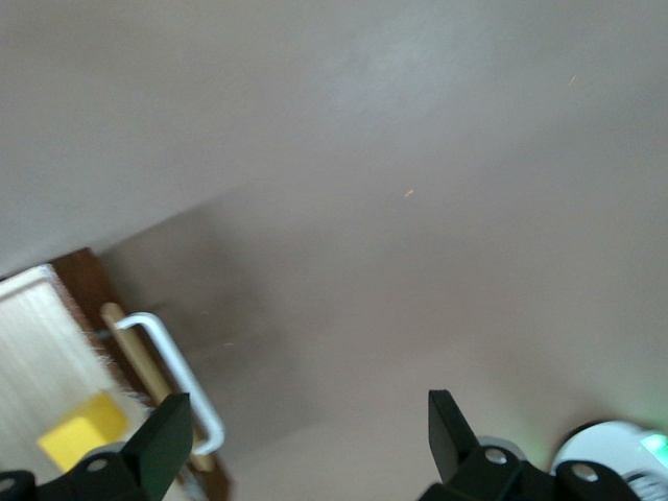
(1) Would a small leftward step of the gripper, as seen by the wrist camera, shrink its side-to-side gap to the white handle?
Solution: yes
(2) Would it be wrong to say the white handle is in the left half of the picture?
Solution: no
